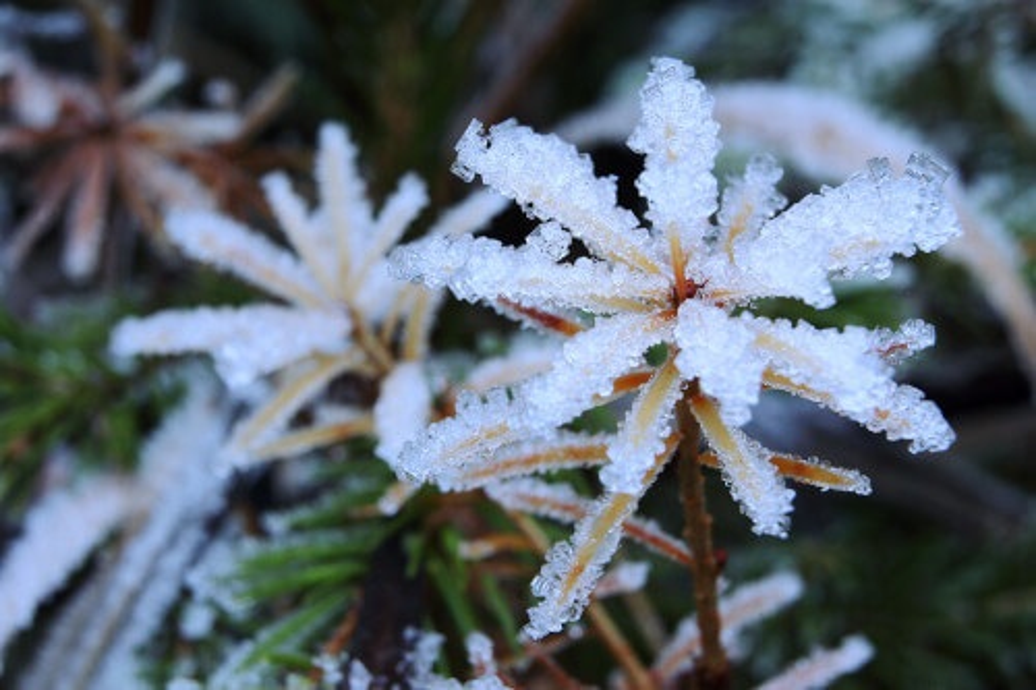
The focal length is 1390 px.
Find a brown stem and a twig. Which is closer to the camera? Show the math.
Brown stem: pixel (595, 614), depth ≈ 13.8 cm
Twig: pixel (703, 552), depth ≈ 11.5 cm
Comparison: 11.5 < 13.8
Closer: twig
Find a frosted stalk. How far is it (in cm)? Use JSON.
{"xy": [523, 274], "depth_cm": 10.5}
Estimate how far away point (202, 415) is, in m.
0.18
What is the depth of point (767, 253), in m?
0.10
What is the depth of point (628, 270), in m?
0.11
